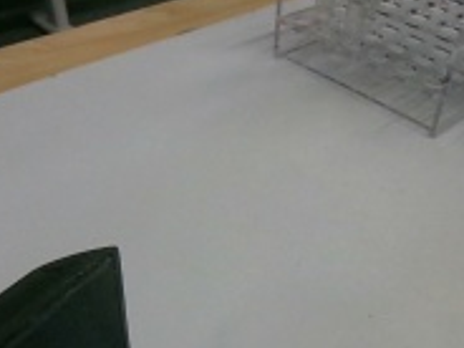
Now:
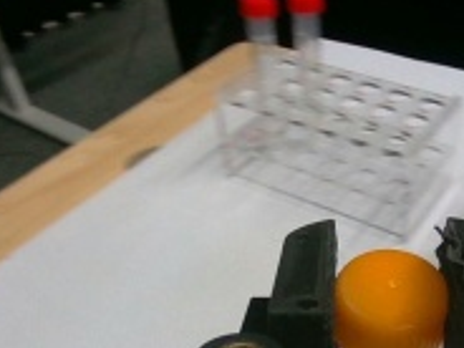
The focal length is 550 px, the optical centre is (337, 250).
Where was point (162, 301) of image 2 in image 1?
[197, 136]
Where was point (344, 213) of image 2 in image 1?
[381, 102]
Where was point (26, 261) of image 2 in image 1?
[72, 82]
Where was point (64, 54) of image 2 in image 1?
out of view
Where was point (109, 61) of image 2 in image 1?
[154, 1]
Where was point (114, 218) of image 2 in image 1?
[161, 67]
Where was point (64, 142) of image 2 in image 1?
hidden
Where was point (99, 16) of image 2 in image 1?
out of view
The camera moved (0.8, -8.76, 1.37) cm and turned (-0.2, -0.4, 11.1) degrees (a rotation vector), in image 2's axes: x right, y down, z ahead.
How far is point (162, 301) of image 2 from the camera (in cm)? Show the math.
Match in image 1: (197, 136)
Lens distortion: small
With the camera's turn undone = (197, 136) rotated by (0.2, 0.4, -11.1) degrees = (181, 163)
Disparity in y = 163 − 301 = -138 px
Pixels from centre = 163 − 250 = -87 px
Depth = (focal length × move down − pixels from centre × move ahead) / disparity = (550 × (-8.76) − (-87) × 1.37) / (-138) = (-4818 − (-119.19)) / (-138) = -4698.81 / (-138) = 34.0 cm
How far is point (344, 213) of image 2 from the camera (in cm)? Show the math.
Match in image 1: (381, 102)
Lens distortion: small
With the camera's turn undone = (381, 102) rotated by (0.2, 0.4, -11.1) degrees = (355, 94)
Disparity in y = 94 − 213 = -119 px
Pixels from centre = 94 − 250 = -156 px
Depth = (focal length × move down − pixels from centre × move ahead) / disparity = (550 × (-8.76) − (-156) × 1.37) / (-119) = (-4818 − (-213.72)) / (-119) = -4604.28 / (-119) = 38.7 cm
